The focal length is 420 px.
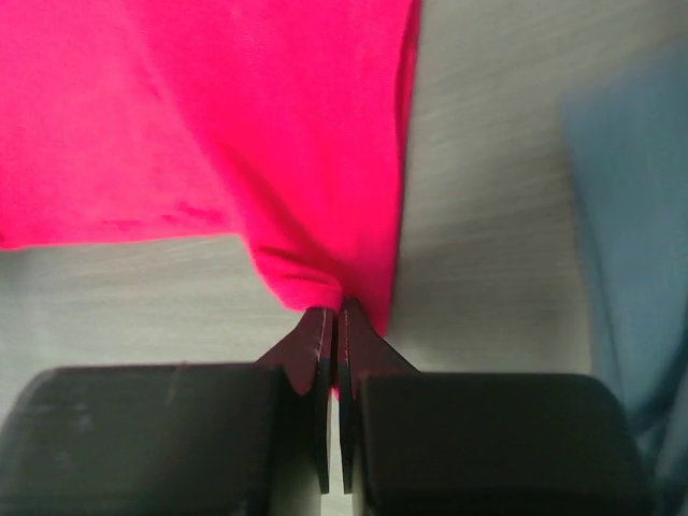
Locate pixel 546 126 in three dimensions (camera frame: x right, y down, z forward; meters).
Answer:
(0.054, -0.035, 0.112)

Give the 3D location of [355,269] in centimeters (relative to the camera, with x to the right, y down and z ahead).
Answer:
(0.3, 0.4, 14.3)

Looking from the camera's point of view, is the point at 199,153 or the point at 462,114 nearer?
the point at 462,114

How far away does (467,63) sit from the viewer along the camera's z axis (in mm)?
121

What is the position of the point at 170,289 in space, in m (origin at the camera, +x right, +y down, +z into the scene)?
(-0.095, 0.018, 0.228)

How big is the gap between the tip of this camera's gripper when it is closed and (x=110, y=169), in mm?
134

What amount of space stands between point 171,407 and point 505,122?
0.376 ft

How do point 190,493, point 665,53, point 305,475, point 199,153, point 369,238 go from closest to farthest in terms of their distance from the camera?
1. point 190,493
2. point 305,475
3. point 665,53
4. point 369,238
5. point 199,153

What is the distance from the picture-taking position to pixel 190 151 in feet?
0.553

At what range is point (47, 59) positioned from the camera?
0.626ft

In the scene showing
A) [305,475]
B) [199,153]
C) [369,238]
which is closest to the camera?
[305,475]

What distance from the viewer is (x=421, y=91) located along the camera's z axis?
0.130 meters

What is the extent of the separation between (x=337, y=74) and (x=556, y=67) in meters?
0.061

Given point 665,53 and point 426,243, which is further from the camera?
point 426,243

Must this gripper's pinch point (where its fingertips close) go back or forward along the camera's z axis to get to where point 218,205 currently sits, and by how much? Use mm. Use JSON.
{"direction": "forward", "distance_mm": 24}

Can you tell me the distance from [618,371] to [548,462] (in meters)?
0.093

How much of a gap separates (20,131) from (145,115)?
0.091m

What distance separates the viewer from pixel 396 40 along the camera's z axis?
121 millimetres

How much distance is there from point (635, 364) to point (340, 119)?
10.5 centimetres

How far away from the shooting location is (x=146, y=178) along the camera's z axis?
0.621 ft

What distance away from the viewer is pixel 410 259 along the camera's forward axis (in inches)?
5.70

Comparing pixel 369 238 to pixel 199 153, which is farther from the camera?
pixel 199 153

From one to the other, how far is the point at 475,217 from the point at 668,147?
5.0 centimetres

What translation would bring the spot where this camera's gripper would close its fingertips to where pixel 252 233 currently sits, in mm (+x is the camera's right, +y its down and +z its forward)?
(-31, -27, 3)

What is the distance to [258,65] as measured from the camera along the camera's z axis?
0.456ft

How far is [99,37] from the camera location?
0.566 feet

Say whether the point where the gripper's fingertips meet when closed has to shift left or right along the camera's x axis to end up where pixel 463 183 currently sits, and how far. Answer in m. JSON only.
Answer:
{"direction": "right", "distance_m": 0.039}
